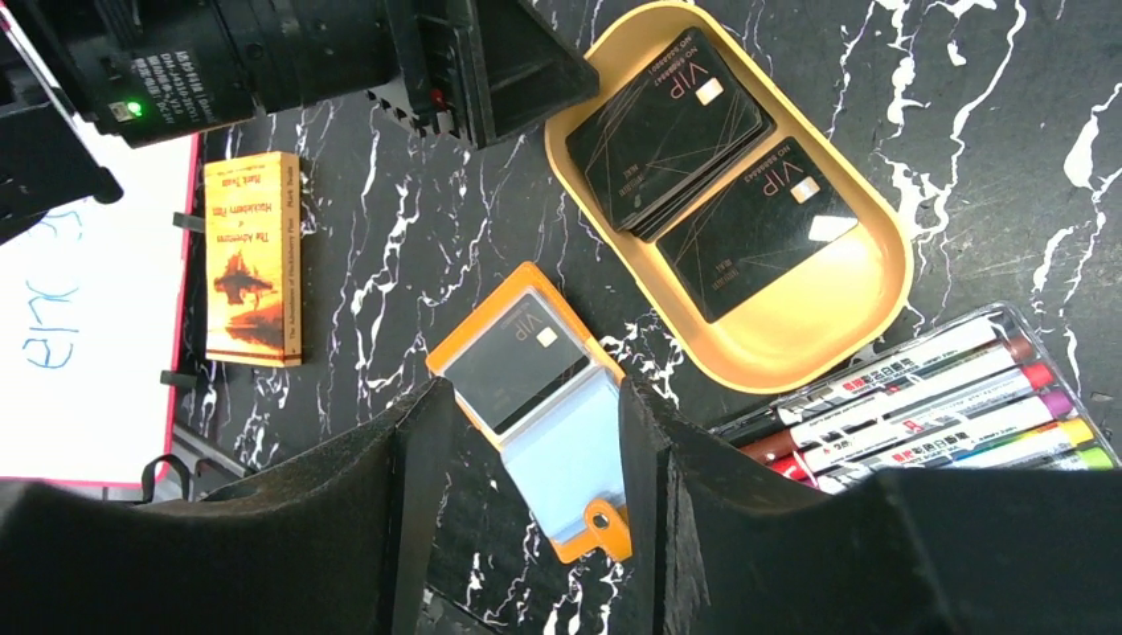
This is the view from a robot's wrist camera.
What does the black credit card at (765, 224) measure across?
1: 2.0in
2: 1.1in
Answer:
1
Checking: how far is the black credit card at (765, 224) from the tan tray at (831, 304)?
1: 3.7in
2: 2.0in
3: 7.1in
4: 13.5in
Answer:
2
Give me the longest visible dimension of the black credit card at (765, 224).
1: 6.5in
2: 4.6in
3: 3.3in
Answer:
3
Depth of the black credit card at (765, 224) from the viewer?
1: 11.0in
2: 24.9in
3: 16.6in
Answer:
1
